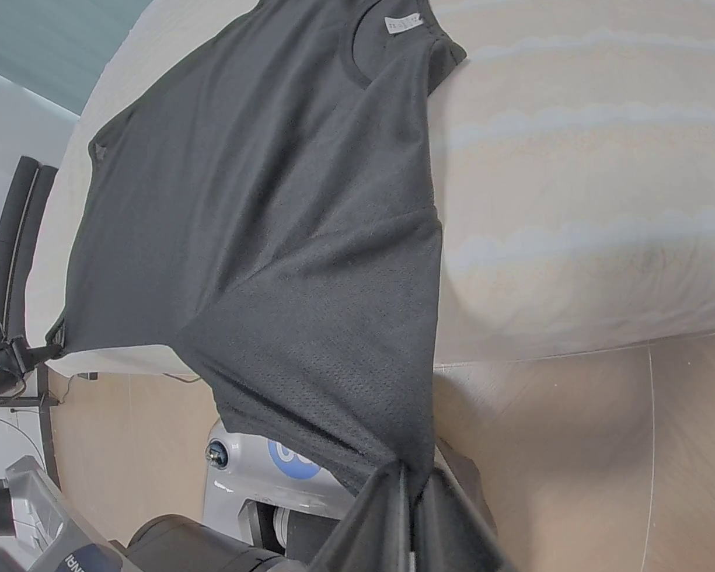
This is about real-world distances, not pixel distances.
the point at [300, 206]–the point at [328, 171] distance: 30 mm
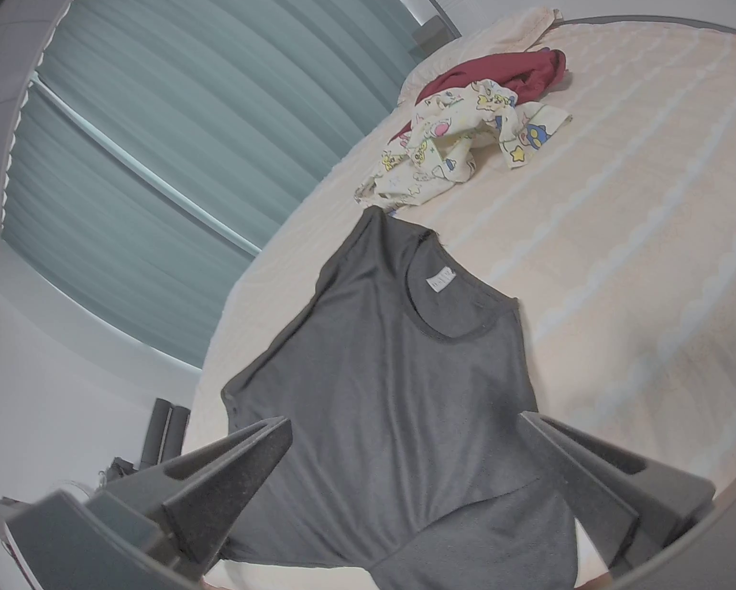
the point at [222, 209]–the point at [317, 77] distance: 1010 mm
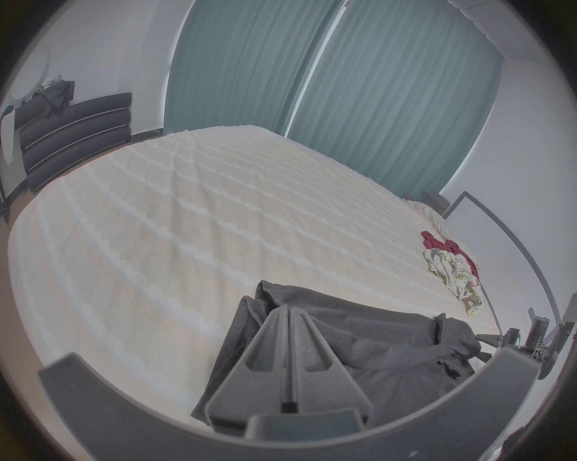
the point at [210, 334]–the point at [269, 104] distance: 1664 mm
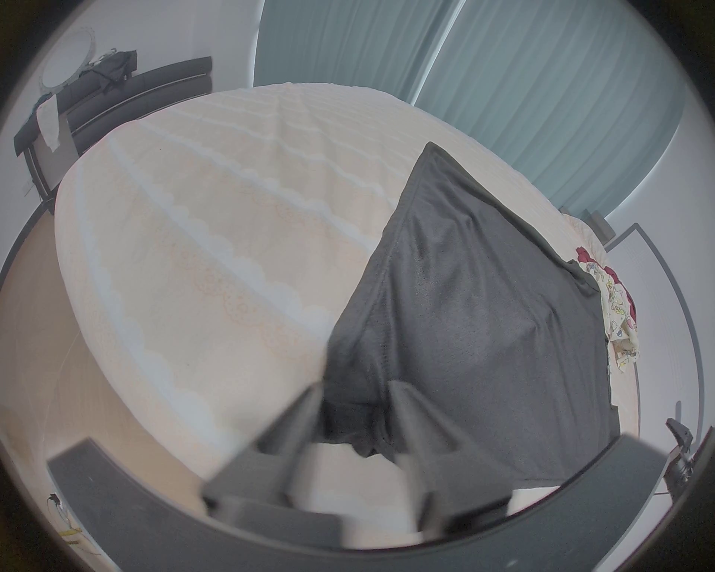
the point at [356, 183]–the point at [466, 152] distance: 560 mm
